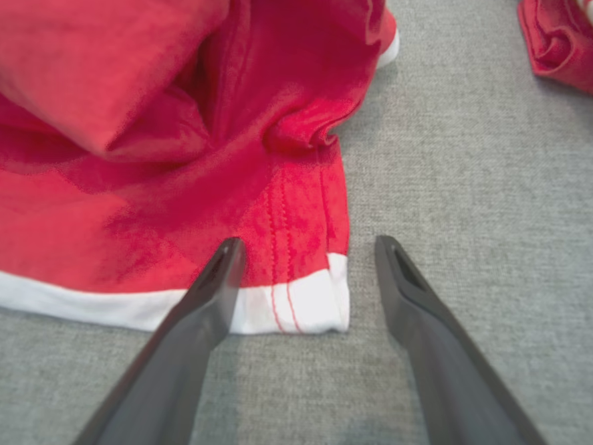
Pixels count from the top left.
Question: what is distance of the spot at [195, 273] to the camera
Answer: Approx. 10.2 centimetres

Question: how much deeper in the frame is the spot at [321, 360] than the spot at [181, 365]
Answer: Approx. 2.3 centimetres

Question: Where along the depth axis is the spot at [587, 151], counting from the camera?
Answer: Approx. 11.4 centimetres

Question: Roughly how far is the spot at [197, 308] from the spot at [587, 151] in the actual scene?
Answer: Approx. 13.8 centimetres

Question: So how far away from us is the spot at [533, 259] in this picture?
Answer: Approx. 9.7 centimetres

